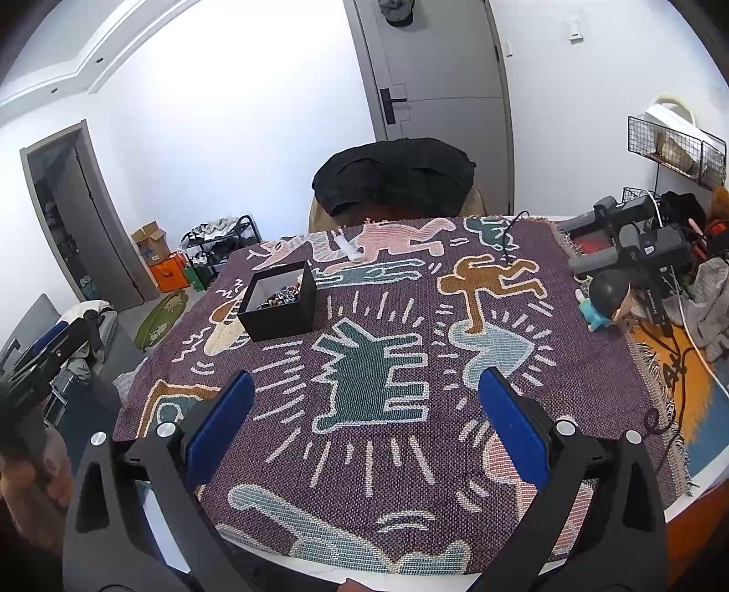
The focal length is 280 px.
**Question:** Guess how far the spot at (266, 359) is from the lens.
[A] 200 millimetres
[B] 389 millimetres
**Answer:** B

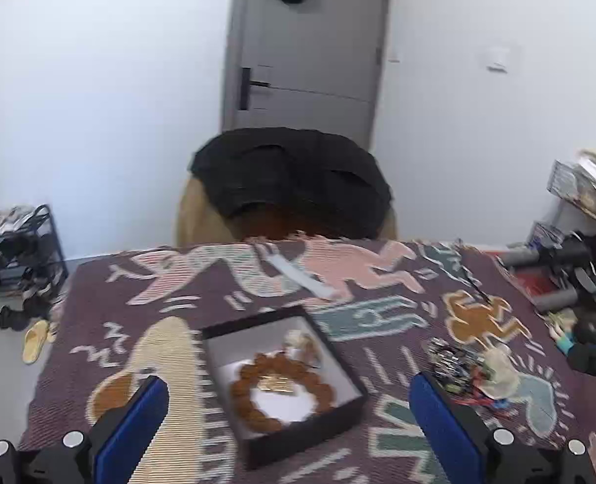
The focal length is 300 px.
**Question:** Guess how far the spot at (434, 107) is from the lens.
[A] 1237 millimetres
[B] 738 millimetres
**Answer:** A

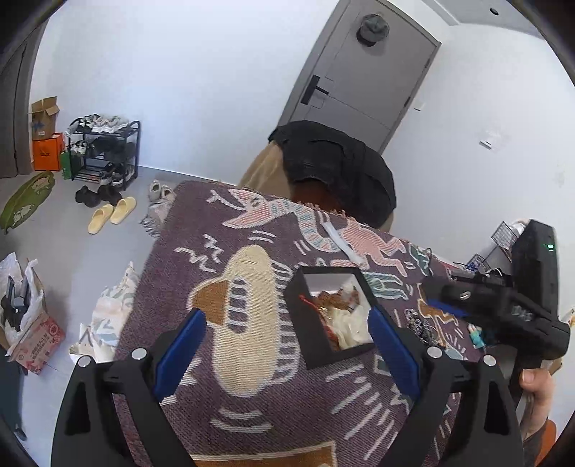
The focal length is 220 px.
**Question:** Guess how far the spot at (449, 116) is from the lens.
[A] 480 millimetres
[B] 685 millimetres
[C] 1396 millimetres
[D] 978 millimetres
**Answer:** D

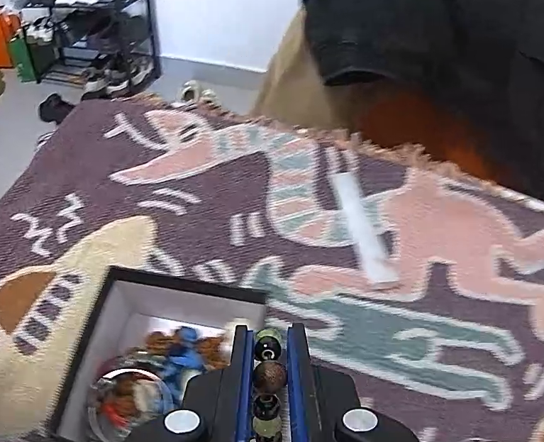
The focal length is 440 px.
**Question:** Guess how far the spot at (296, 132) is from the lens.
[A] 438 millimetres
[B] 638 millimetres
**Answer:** A

